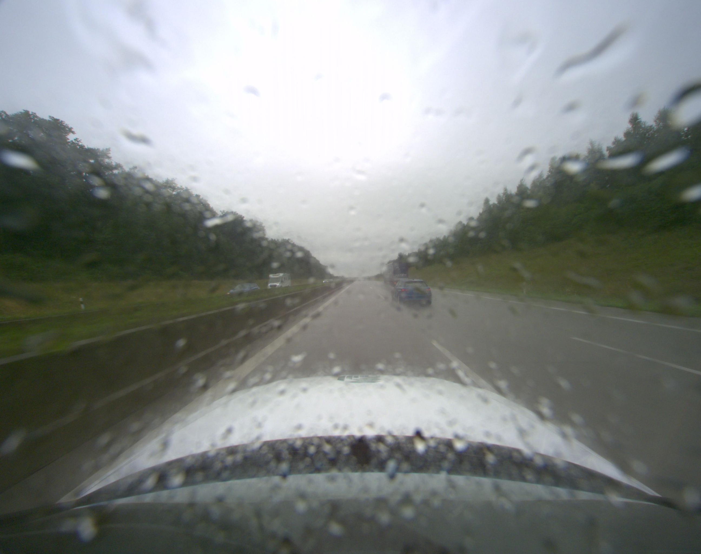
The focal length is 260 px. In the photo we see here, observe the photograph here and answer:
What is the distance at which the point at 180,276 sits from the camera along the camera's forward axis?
181 ft

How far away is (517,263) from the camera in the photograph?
33971 mm

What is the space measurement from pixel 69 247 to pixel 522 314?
193 feet

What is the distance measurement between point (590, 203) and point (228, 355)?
41593 mm

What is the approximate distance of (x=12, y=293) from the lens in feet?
69.1

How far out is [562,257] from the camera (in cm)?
2695

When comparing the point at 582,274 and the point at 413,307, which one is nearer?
the point at 413,307

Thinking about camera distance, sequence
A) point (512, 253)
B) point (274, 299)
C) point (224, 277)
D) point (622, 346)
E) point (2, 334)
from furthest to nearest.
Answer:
point (224, 277) > point (512, 253) > point (274, 299) > point (622, 346) > point (2, 334)

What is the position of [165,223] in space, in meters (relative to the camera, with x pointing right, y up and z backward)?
(-38.64, 10.51, -53.35)

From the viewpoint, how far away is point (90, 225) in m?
48.4

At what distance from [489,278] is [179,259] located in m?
58.3

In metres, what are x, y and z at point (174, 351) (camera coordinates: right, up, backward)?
(-2.66, -1.10, -3.85)

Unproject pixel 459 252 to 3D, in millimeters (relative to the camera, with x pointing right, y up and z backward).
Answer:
(27508, 5968, -69537)

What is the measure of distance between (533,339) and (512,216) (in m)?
47.9

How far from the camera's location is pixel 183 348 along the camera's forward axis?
4087 mm

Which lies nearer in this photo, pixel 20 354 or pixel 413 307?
pixel 20 354

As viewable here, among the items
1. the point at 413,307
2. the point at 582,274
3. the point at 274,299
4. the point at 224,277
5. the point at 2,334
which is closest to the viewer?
the point at 2,334

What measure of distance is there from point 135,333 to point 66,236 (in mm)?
57914

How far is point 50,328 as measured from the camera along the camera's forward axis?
13.5ft

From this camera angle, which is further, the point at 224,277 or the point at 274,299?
the point at 224,277

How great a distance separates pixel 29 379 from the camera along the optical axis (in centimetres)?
222

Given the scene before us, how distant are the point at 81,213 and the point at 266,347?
56476 millimetres

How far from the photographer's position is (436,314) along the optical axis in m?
12.0
